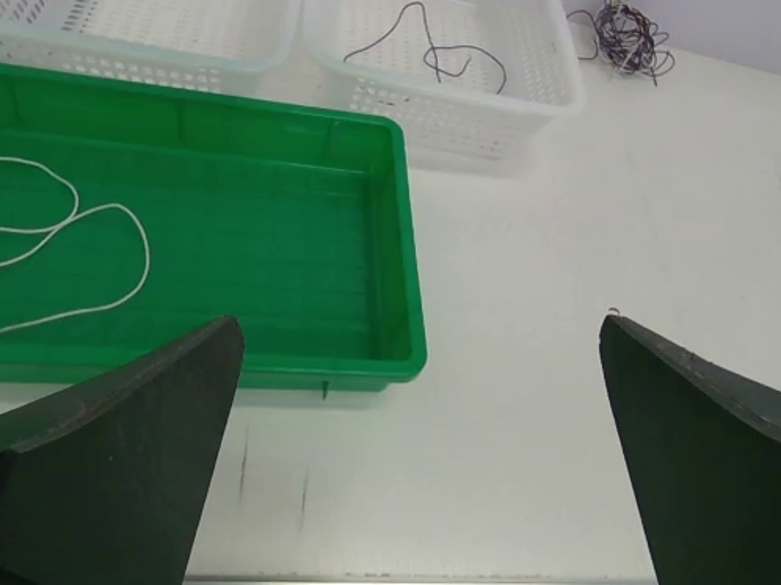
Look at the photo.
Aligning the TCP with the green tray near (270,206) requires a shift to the left.
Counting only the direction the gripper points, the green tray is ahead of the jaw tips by 11 in.
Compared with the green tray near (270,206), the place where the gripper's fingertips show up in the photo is lower.
